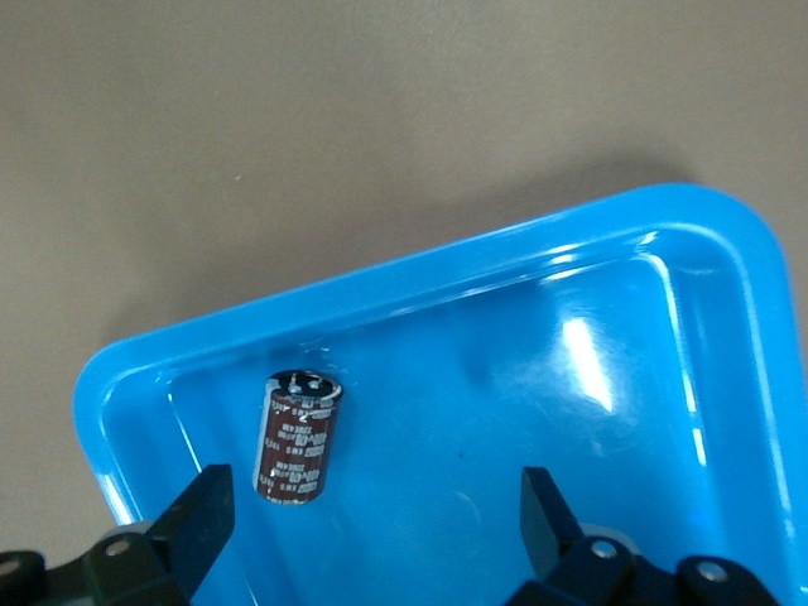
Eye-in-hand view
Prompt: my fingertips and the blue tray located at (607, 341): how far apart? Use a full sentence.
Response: The Euclidean distance from the gripper fingertips to the blue tray is 0.102 m.

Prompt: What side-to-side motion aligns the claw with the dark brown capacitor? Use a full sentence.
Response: The side-to-side move that centers the gripper on the dark brown capacitor is 0.029 m to the left.

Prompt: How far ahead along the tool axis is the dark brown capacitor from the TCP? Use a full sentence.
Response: Looking down the gripper's axis, the fingertips are behind the dark brown capacitor by 0.016 m.

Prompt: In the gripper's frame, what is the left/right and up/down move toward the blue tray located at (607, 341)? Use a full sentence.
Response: To line the gripper up with the blue tray located at (607, 341) in its own frame, it should move 0.086 m to the right and 0.048 m up.

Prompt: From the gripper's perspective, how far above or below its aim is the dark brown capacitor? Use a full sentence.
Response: In the wrist view, the vertical jog that puts the tool tip in line with the dark brown capacitor is 0.027 m up.

